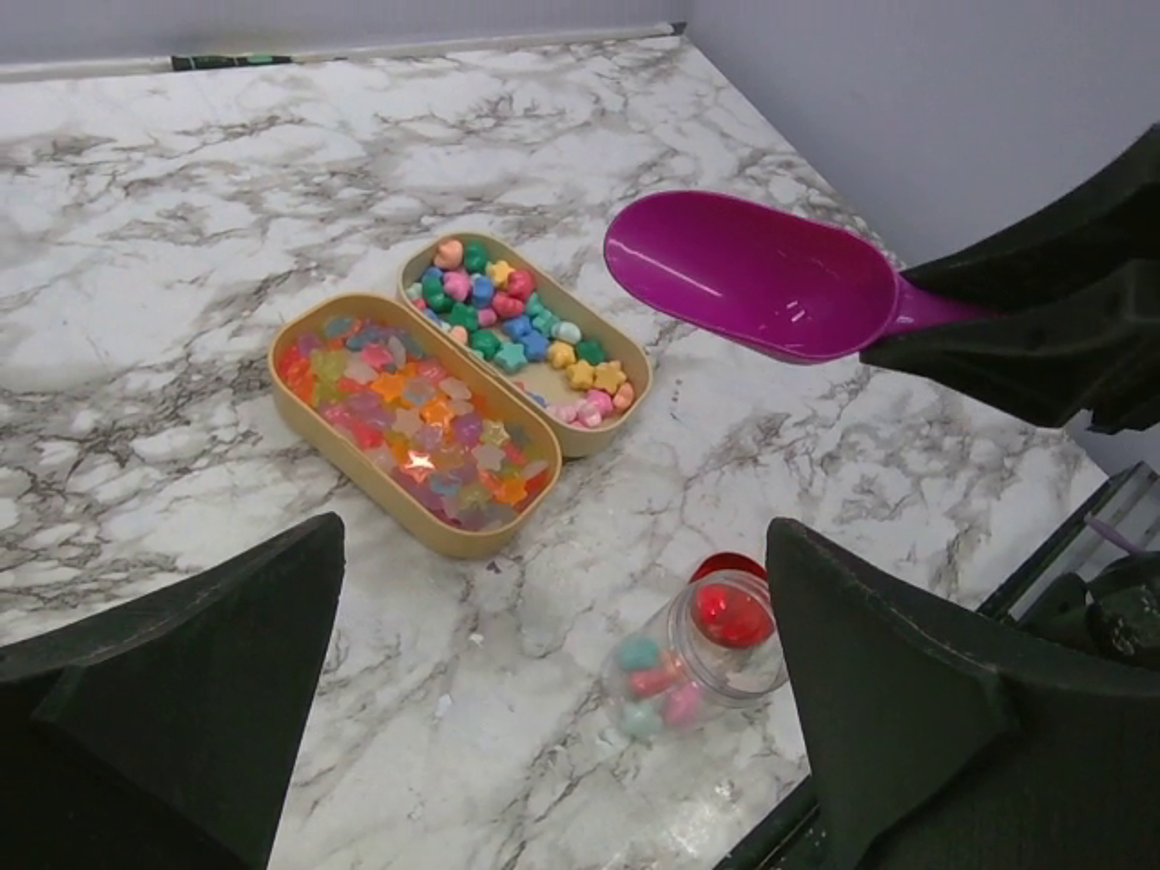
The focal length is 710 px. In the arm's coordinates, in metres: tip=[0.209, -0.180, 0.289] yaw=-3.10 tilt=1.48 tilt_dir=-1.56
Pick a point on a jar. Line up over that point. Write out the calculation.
Jar: pixel (649, 693)
Spot straight below the gripper: (411, 770)
Gap right in the image ≈ 0.130 m
Gap up in the image ≈ 0.047 m
Image right, in the arm's axes = (cos(yaw), sin(yaw)) = (cos(-3.10), sin(-3.10)) = (-0.999, -0.042)
Image up, in the arm's axes = (-sin(yaw), cos(yaw)) = (0.042, -0.999)
Move = gap right × image right + gap up × image up = 0.130 × (-0.999, -0.042) + 0.047 × (0.042, -0.999) = (-0.128, -0.052) m
New position = tip + move = (0.209, -0.180) + (-0.128, -0.052) = (0.081, -0.232) m
Length of the move = √((-0.128)² + (-0.052)²) = 0.138 m
Already lined up (within 0.02 m)? 0.138 ≥ 0.02, so no
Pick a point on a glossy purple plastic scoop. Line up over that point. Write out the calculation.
Glossy purple plastic scoop: pixel (783, 285)
Spot straight below the gripper: (411, 770)
Gap right in the image ≈ 0.113 m
Gap up in the image ≈ 0.162 m
Image right, in the arm's axes = (cos(yaw), sin(yaw)) = (cos(-3.10), sin(-3.10)) = (-0.999, -0.042)
Image up, in the arm's axes = (-sin(yaw), cos(yaw)) = (0.042, -0.999)
Move = gap right × image right + gap up × image up = 0.113 × (-0.999, -0.042) + 0.162 × (0.042, -0.999) = (-0.106, -0.167) m
New position = tip + move = (0.209, -0.180) + (-0.106, -0.167) = (0.103, -0.347) m
Length of the move = √((-0.106)² + (-0.167)²) = 0.198 m
Already lined up (within 0.02 m)? 0.198 ≥ 0.02, so no
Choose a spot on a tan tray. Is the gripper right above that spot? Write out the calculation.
Tan tray: pixel (454, 542)
Spot straight below the gripper: (411, 770)
Gap right in the image ≈ 0.006 m
Gap up in the image ≈ 0.118 m
Image right, in the arm's axes = (cos(yaw), sin(yaw)) = (cos(-3.10), sin(-3.10)) = (-0.999, -0.042)
Image up, in the arm's axes = (-sin(yaw), cos(yaw)) = (0.042, -0.999)
Move = gap right × image right + gap up × image up = 0.006 × (-0.999, -0.042) + 0.118 × (0.042, -0.999) = (-0.001, -0.118) m
New position = tip + move = (0.209, -0.180) + (-0.001, -0.118) = (0.208, -0.298) m
Length of the move = √((-0.001)² + (-0.118)²) = 0.118 m
Lined up (within 0.02 m)? 0.118 ≥ 0.02, so no
